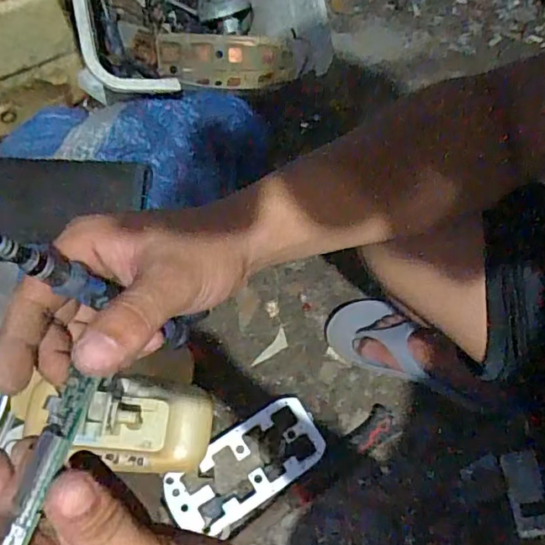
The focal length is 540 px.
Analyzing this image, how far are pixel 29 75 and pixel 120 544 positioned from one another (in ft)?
2.87

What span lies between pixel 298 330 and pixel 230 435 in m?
0.18

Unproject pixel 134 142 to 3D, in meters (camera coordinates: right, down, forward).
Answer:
(-0.179, -0.171, 0.740)

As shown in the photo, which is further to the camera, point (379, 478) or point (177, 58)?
point (177, 58)

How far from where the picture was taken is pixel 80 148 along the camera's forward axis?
28.32 inches

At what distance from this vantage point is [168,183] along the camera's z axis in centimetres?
75.8

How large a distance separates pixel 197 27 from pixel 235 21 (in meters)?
0.07

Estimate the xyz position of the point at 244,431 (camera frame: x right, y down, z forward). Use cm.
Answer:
(-3.7, 22.3, 75.8)

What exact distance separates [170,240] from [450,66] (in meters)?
1.03

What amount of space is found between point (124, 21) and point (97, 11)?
1.92 inches

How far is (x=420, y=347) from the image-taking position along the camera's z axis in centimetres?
74.6

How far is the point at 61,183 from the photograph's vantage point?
71.6 cm

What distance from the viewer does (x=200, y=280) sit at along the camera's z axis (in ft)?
0.83

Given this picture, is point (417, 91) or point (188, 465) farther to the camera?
point (417, 91)

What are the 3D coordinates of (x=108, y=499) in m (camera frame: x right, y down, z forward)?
(-0.063, 0.089, 0.216)

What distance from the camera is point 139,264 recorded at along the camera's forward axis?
0.25 meters

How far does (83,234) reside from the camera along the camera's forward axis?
26.4 centimetres

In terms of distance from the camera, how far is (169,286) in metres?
0.24

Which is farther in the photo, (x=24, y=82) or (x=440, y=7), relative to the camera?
(x=440, y=7)

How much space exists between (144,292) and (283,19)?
713 mm

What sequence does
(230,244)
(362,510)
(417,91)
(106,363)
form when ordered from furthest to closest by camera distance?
(417,91), (362,510), (230,244), (106,363)

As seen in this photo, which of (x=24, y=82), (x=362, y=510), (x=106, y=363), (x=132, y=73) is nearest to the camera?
(x=106, y=363)

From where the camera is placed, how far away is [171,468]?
28.76 inches
